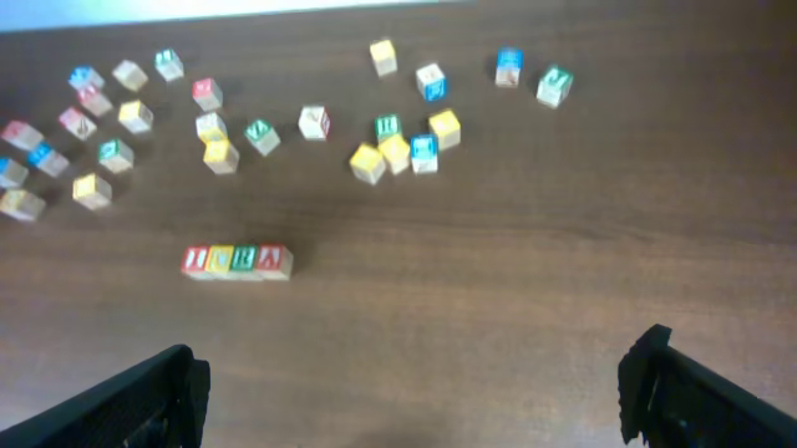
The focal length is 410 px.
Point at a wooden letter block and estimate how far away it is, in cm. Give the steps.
Position in the image: (92, 194)
Edges: (92, 173), (92, 209)
Size in pixels = 209 − 173 = 36 px
True size ≈ 5.0 cm
Depth = focal length × true size ÷ size in pixels = 410 × 5.0 ÷ 36 = 56.9 cm
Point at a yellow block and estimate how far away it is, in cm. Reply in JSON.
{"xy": [443, 123], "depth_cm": 49.6}
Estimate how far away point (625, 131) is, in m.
0.490
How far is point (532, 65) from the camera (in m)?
0.559
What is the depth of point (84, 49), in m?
0.738
